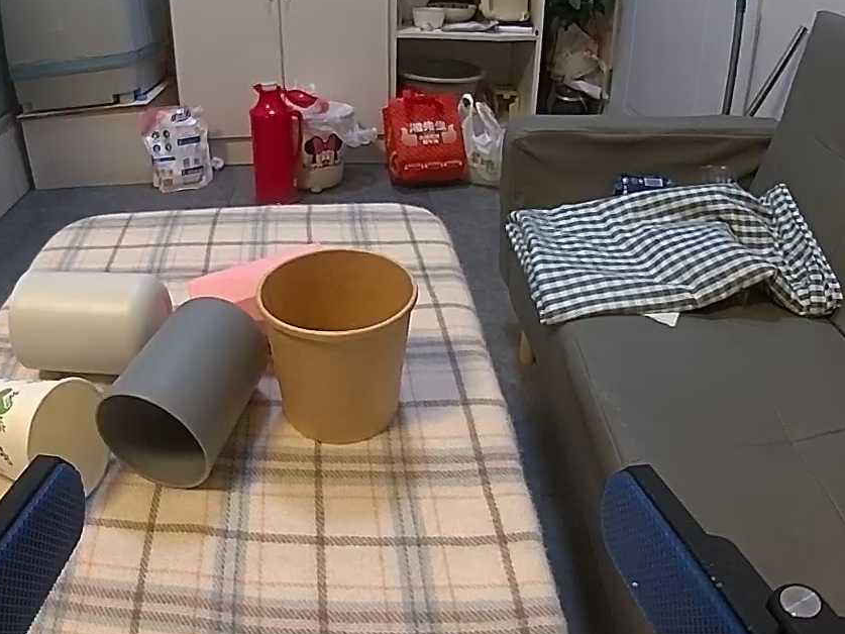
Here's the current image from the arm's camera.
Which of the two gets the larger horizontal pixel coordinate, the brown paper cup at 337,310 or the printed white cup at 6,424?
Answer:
the brown paper cup
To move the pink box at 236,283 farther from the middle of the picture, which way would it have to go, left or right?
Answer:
left
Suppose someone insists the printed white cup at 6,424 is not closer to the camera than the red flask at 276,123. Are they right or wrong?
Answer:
wrong
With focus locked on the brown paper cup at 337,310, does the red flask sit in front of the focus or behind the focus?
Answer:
behind the focus
